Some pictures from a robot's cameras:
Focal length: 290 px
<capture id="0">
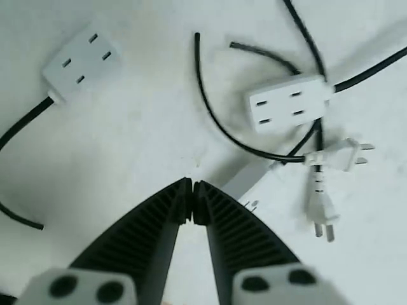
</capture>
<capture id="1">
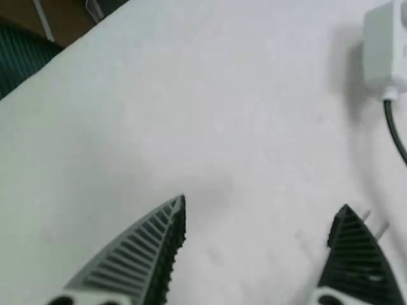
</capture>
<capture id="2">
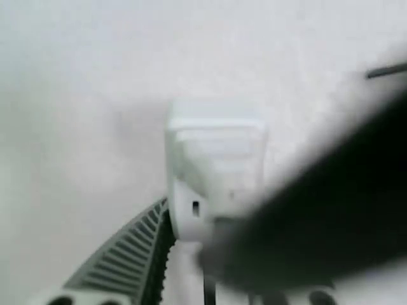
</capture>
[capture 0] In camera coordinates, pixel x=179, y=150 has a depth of 21.2 centimetres.
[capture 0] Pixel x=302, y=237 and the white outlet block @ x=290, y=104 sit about 11.6 centimetres from each other.
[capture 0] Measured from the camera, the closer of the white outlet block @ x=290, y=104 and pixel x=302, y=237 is the white outlet block @ x=290, y=104.
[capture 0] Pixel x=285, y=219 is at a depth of 23.1 centimetres.
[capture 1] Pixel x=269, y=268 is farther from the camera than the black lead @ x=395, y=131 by 2.9 centimetres.
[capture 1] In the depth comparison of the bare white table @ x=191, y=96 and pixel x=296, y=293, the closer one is pixel x=296, y=293.
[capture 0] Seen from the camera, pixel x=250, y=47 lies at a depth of 18.8 centimetres.
